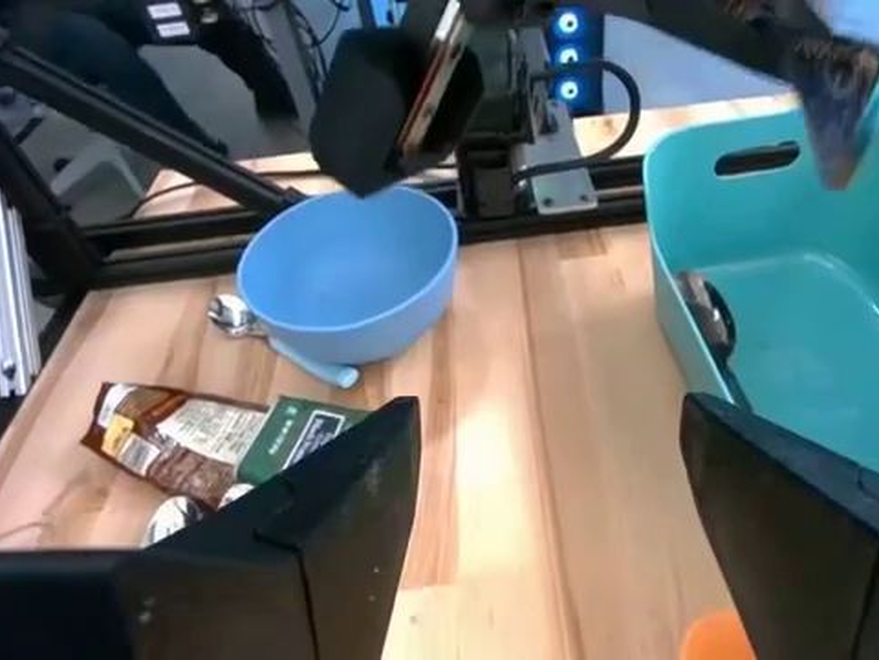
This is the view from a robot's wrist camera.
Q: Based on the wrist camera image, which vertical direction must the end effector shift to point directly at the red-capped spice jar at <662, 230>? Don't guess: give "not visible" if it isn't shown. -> not visible
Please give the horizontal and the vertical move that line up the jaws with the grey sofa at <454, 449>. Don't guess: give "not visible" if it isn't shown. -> not visible
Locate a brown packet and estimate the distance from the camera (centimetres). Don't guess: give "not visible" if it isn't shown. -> <200, 440>, 38.0 cm
